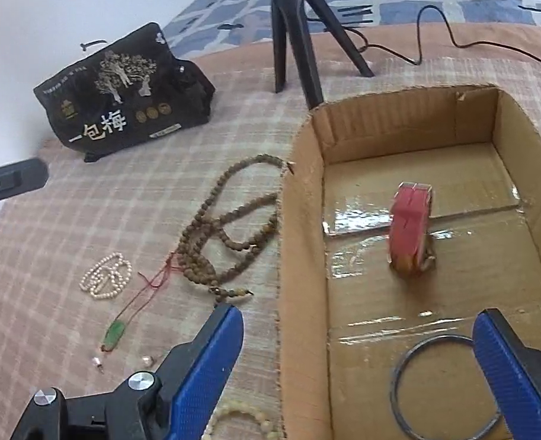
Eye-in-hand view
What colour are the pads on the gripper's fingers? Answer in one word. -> Blue
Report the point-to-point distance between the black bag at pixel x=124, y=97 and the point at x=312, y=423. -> Approximately 41.8 cm.
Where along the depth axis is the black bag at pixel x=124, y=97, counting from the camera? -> Approximately 42.4 cm.
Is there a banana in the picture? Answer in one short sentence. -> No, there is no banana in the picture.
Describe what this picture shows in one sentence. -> A robot gripper is held over a checked cloth with an open cardboard box holding a red item and a dark ring, next to beaded strings and a black packet.
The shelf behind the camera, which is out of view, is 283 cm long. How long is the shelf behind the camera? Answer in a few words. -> 283 cm long
